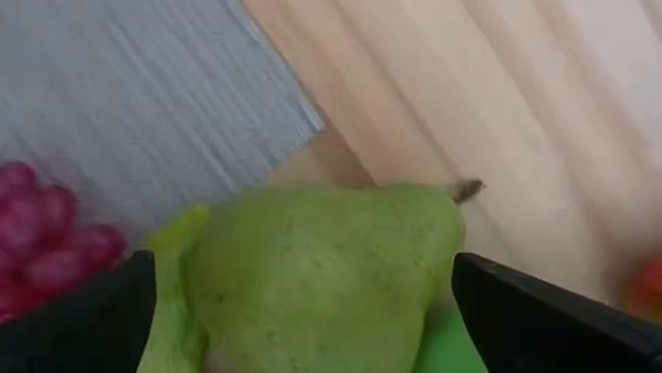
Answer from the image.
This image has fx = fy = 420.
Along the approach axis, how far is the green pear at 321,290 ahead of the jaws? Estimated 0.8 centimeters.
